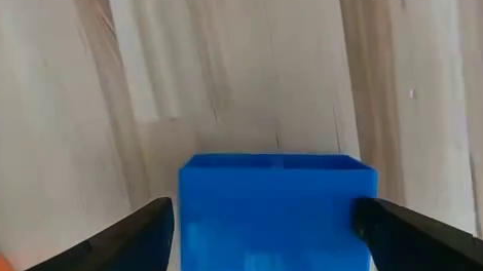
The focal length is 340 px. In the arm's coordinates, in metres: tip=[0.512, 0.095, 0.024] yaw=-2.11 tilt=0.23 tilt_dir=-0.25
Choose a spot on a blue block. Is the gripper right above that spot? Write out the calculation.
Blue block: at (276, 229)
Going straight down, the gripper lands at: (273, 211)
Error right in the picture ~ 0.002 m
Error up in the picture ~ -0.005 m
Picture right, in the arm's axes = (cos(yaw), sin(yaw)) = (cos(-2.11), sin(-2.11)) = (-0.513, -0.858)
Picture up, in the arm's axes = (-sin(yaw), cos(yaw)) = (0.858, -0.513)
Move = error right * picture right + error up * picture up = 0.002 * (-0.513, -0.858) + (-0.005) * (0.858, -0.513) = (-0.005, 0.001) m
Goal = tip + move = (0.512, 0.095) + (-0.005, 0.001) = (0.507, 0.096) m
Distance to move = sqrt((-0.005)**2 + 0.001**2) = 0.005 m
Lined up (within 0.02 m)? 0.005 < 0.02, so yes
